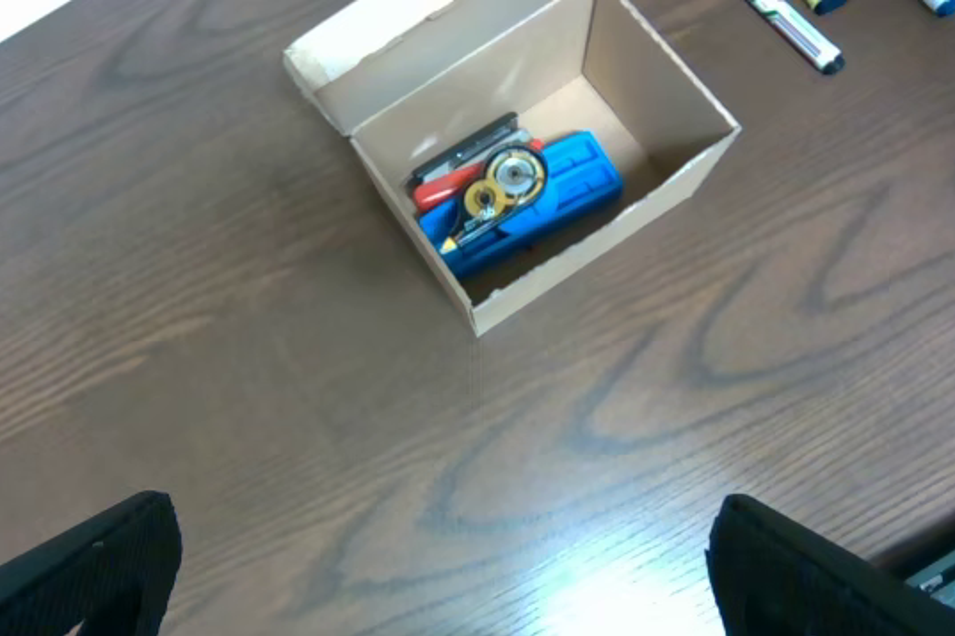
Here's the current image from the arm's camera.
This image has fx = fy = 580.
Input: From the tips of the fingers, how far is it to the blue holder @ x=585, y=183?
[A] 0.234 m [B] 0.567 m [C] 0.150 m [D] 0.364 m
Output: [D]
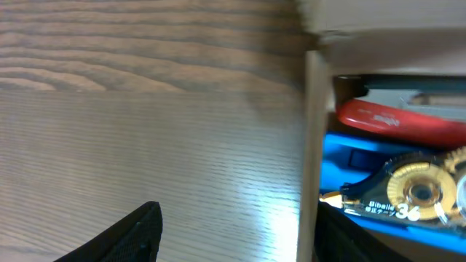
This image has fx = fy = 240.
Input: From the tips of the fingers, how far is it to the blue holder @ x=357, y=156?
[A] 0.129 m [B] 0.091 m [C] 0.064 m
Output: [B]
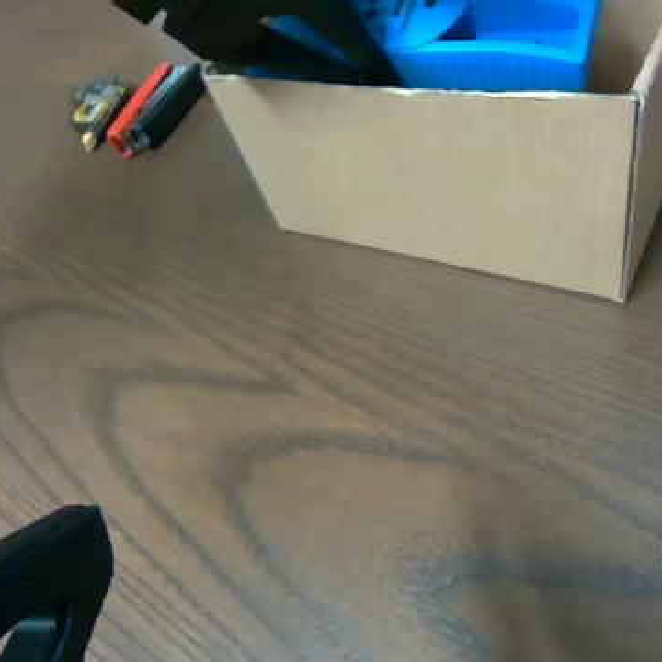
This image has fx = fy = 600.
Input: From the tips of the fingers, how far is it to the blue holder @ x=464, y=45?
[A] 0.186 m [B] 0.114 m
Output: [A]
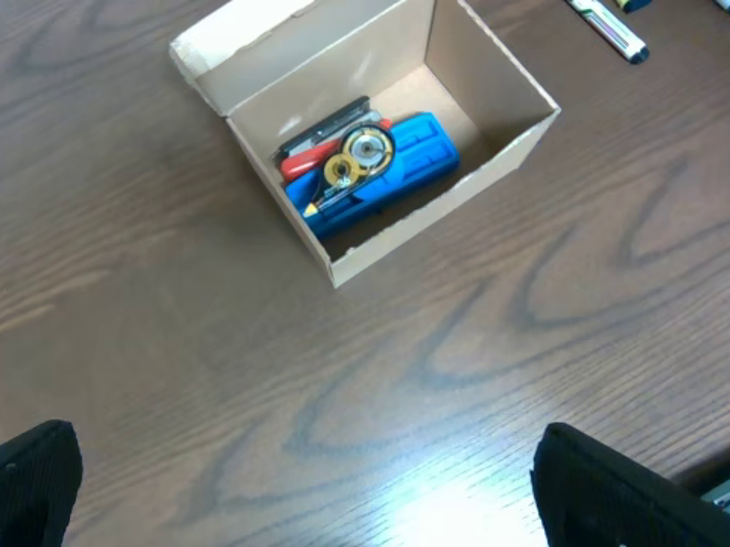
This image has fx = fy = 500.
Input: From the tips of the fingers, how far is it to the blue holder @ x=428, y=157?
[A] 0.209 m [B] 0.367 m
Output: [B]
